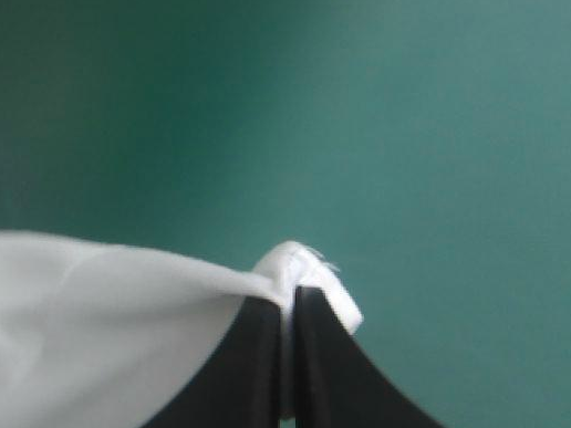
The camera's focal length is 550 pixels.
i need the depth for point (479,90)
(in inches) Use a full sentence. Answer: The distance from the camera to point (479,90) is 16.3 inches.
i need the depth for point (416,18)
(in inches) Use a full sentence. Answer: The distance from the camera to point (416,18) is 16.8 inches.
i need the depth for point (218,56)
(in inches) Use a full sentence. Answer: The distance from the camera to point (218,56) is 15.3 inches.
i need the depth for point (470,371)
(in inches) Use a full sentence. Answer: The distance from the camera to point (470,371) is 13.7 inches.
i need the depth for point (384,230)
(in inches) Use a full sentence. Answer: The distance from the camera to point (384,230) is 14.3 inches.
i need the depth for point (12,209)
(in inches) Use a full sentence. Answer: The distance from the camera to point (12,209) is 12.8 inches.
